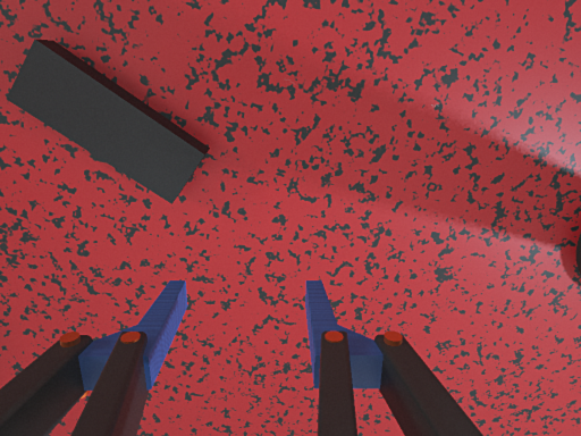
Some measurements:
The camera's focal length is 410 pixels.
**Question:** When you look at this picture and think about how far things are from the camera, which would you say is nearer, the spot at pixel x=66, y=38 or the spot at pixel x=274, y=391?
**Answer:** The spot at pixel x=66, y=38.

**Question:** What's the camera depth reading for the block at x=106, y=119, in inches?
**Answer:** 8.8 inches.

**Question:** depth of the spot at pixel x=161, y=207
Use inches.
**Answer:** 10.3 inches.

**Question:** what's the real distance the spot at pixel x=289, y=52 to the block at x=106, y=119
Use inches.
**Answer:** 4.3 inches.

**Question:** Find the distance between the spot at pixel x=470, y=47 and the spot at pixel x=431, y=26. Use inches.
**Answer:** 1.0 inches.

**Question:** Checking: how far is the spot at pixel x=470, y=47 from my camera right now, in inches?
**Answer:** 9.1 inches.

